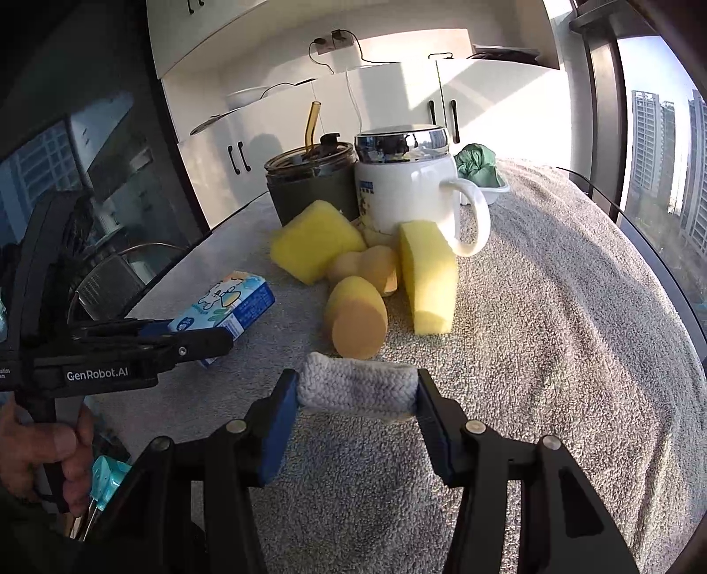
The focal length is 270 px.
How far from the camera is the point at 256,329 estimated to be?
214 mm

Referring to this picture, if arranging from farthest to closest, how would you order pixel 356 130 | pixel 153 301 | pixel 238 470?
pixel 356 130, pixel 153 301, pixel 238 470

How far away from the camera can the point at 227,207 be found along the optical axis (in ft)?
3.55

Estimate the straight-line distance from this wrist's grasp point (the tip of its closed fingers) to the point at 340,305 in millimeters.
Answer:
50

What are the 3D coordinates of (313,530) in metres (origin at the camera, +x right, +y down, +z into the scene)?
(-0.020, 0.107, 0.096)

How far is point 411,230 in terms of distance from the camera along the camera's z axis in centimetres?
17.2

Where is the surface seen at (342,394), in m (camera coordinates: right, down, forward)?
(-0.005, 0.036, 0.108)

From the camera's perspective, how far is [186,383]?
0.594 ft

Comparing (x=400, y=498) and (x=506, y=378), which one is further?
(x=506, y=378)

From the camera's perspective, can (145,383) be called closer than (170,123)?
Yes

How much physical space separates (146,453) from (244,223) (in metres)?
0.45

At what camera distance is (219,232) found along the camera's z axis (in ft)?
1.45

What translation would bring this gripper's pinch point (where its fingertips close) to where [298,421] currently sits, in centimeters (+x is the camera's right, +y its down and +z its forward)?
(-3.4, 3.0, 1.7)

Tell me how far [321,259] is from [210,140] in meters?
1.08

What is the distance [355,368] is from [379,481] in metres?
0.06

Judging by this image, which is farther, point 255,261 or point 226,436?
point 255,261

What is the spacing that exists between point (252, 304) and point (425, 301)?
0.378 feet

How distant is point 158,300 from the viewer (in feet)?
0.98

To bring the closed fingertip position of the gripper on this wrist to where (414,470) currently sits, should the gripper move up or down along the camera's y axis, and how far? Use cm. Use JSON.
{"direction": "down", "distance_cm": 4.3}

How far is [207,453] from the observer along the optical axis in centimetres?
6.1

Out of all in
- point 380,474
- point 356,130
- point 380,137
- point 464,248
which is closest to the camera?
point 380,474

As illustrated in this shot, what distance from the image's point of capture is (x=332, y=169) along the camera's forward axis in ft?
0.66

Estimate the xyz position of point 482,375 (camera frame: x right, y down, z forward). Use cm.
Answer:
(7.6, 4.1, 14.4)

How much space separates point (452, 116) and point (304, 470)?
81.7 centimetres

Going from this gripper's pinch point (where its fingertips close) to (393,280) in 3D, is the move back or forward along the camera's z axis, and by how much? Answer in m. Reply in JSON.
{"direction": "forward", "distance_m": 0.057}

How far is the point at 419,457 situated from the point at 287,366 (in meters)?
0.10

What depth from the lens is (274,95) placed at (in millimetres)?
673
